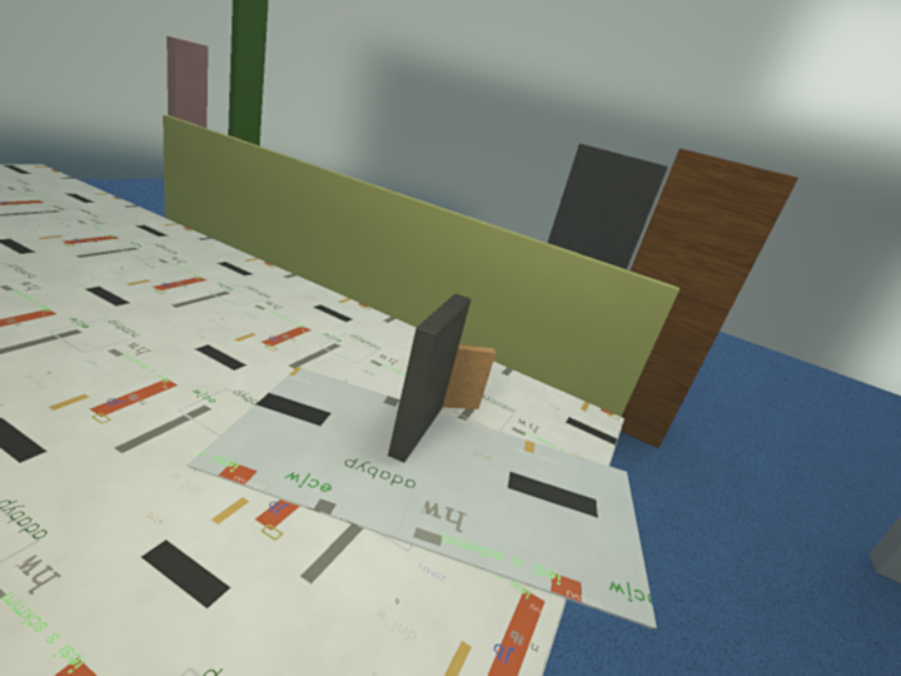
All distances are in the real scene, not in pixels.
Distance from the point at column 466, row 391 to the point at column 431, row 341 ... 20.2 centimeters
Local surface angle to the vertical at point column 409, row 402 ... 0 degrees
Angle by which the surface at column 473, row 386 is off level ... 90 degrees
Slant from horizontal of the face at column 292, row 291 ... 0 degrees
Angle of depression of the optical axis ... 25 degrees
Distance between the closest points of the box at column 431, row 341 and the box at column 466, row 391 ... 0.5 centimeters
